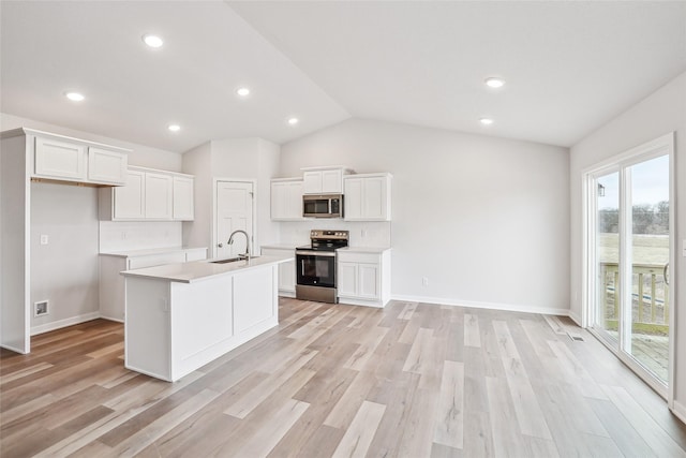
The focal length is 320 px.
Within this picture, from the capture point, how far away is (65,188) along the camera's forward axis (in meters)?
4.05

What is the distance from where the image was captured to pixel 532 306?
15.3 feet

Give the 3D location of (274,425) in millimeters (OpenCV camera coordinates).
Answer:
(-456, 1314, 2111)

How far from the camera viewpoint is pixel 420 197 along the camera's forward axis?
206 inches

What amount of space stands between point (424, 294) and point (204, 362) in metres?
3.51

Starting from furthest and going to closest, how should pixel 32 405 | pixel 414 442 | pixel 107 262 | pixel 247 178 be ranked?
pixel 247 178 > pixel 107 262 > pixel 32 405 > pixel 414 442

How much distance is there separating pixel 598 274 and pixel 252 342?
166 inches

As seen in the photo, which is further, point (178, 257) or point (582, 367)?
point (178, 257)

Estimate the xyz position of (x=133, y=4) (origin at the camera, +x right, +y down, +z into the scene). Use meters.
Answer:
(-1.63, -1.74, 2.45)

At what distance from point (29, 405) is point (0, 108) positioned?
3.22 meters

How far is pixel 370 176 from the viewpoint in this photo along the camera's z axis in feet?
17.1

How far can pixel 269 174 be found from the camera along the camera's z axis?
603cm

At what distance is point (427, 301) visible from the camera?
5211mm

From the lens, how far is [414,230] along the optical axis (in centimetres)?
527

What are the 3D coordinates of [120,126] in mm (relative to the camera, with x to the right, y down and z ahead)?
(-3060, -1416, 4336)

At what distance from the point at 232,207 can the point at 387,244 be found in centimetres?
280

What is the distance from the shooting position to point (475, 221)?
16.1 feet

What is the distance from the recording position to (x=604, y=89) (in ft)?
8.41

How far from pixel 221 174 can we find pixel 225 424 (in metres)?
4.40

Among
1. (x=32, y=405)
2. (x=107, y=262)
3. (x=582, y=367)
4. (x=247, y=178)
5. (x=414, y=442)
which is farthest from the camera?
(x=247, y=178)

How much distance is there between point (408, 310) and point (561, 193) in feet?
9.03

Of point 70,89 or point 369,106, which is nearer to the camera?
point 70,89

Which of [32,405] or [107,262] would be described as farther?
[107,262]
